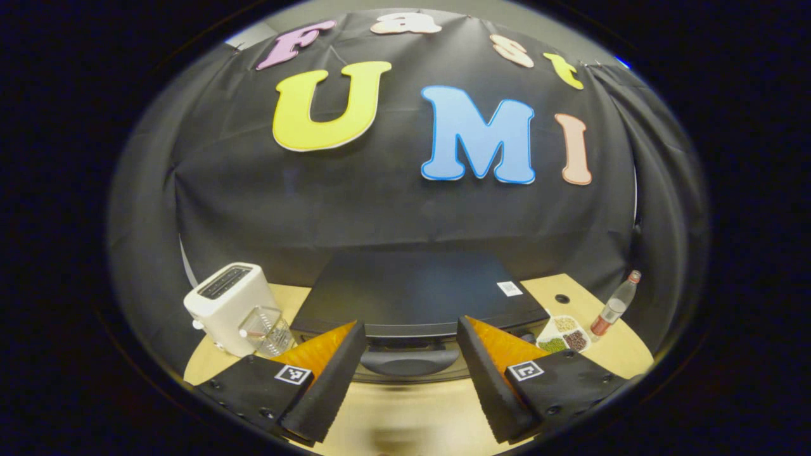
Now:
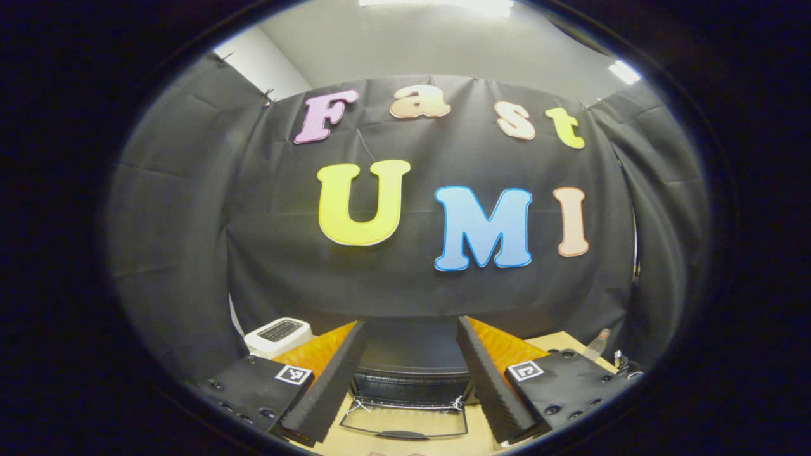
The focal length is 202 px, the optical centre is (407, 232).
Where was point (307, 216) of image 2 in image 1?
[260, 130]
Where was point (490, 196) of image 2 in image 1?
[487, 103]
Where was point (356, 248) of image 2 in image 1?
[319, 157]
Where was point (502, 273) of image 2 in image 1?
[503, 191]
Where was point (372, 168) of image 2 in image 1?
[344, 70]
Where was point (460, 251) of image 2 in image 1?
[454, 155]
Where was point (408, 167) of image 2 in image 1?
[388, 66]
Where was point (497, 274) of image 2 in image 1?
[496, 191]
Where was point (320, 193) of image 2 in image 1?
[277, 102]
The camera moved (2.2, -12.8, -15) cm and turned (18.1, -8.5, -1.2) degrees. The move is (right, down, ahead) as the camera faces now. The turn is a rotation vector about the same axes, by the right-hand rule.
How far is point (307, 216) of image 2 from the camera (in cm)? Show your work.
Same point in image 1: (260, 130)
Lens distortion: too large to triangulate
Depth ≈ 69.5 cm
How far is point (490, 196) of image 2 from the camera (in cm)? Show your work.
Same point in image 1: (487, 103)
Lens distortion: too large to triangulate
Depth ≈ 67.0 cm
